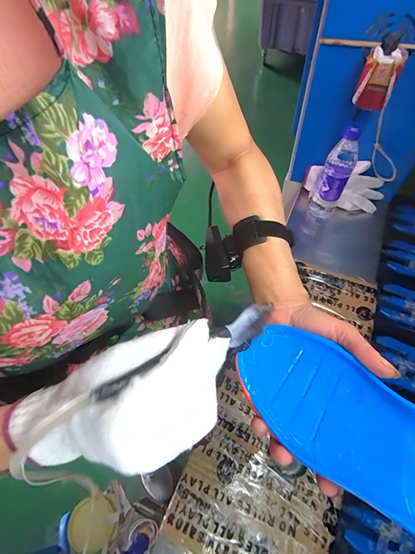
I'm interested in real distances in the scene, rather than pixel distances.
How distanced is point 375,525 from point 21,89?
0.677m

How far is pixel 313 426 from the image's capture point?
234mm

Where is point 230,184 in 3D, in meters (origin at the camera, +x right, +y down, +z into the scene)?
(0.029, -0.115, 0.365)

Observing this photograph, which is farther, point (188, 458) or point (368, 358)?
point (188, 458)

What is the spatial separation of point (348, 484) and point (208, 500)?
344 millimetres

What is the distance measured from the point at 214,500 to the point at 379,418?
0.370 meters

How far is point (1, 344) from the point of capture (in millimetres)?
194

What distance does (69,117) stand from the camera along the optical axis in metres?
0.137

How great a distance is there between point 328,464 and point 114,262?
0.212m

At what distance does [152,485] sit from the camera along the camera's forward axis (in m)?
1.021

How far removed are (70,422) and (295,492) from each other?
426mm

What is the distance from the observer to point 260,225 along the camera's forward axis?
337 millimetres

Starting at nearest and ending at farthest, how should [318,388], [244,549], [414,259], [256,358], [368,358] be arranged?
[368,358] → [318,388] → [256,358] → [244,549] → [414,259]

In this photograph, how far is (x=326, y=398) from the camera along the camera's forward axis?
23.8 centimetres

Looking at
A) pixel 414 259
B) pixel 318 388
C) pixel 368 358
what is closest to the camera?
pixel 368 358

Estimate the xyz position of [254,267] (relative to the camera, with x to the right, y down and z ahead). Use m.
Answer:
(0.053, -0.011, 0.331)

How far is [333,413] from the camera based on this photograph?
0.756 feet

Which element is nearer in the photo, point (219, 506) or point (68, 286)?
point (68, 286)

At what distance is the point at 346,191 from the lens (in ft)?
2.489

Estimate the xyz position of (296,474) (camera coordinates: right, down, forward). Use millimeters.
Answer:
(140, 311, 463)

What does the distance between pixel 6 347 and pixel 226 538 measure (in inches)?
17.52

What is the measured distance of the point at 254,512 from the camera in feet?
1.483

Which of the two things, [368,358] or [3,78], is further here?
[368,358]
